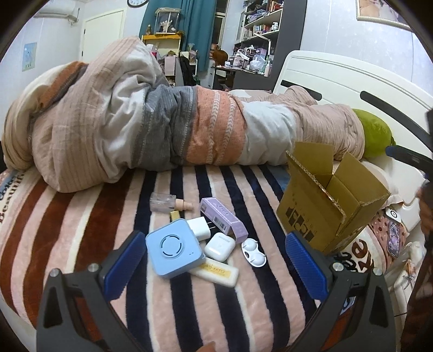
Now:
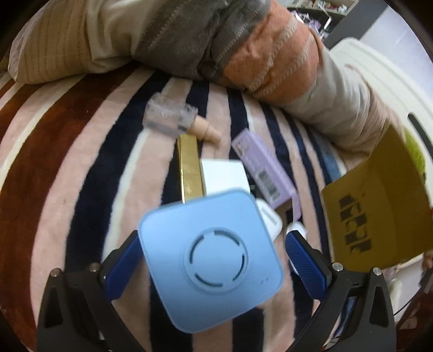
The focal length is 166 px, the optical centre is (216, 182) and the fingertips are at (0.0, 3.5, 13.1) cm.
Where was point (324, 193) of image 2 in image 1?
[277, 212]
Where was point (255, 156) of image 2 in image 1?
[210, 211]
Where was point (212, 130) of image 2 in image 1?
[186, 204]
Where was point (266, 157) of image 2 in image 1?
[215, 209]
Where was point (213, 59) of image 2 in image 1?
[177, 154]
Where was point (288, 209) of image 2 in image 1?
[232, 233]
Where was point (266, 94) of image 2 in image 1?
[220, 161]
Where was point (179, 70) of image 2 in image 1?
[160, 168]
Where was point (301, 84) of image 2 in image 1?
[237, 147]
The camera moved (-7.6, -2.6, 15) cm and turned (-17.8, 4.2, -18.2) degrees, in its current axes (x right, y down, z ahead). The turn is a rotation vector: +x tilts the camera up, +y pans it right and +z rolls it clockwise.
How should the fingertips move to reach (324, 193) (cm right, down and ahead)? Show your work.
Same point in image 1: (277, 212)
Lens distortion: too large to triangulate
Estimated depth ≈ 23.6 cm
Right of the camera ≈ 18.1 cm
Down from the camera ≈ 1.8 cm
Offset = (right, down, depth) - fingertips = (18.1, 1.8, 23.6) - (0.0, 3.5, 13.1) = (18.1, -1.7, 10.5) cm
If I closed now, would that point be between the fingertips? no
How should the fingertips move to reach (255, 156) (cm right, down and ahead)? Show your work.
Same point in image 1: (210, 211)
Lens distortion: small
Without the rotation = (210, 211) rotated by (17.8, -4.2, 18.2) degrees = (197, 155)
Parallax in x = 197 - 255 = -58 px
Pixels from centre = 197 - 216 = -19 px
Depth = (focal length × move right - pixels from centre × move ahead) / parallax = (166 × (-7.6) - (-19) × 15) / (-58) = (-1261.6 - (-285)) / (-58) = -976.6 / (-58) = 16.8 cm
Right of the camera ≈ 4.1 cm
Down from the camera ≈ -2.7 cm
Offset = (right, down, depth) - fingertips = (4.1, -2.7, 16.8) - (0.0, 3.5, 13.1) = (4.1, -6.2, 3.7) cm
If I closed now, would that point be between the fingertips? no
